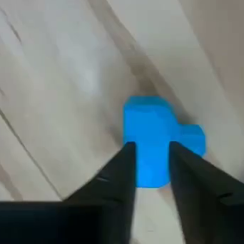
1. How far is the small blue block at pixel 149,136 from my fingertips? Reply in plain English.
Roughly 3.5 centimetres.
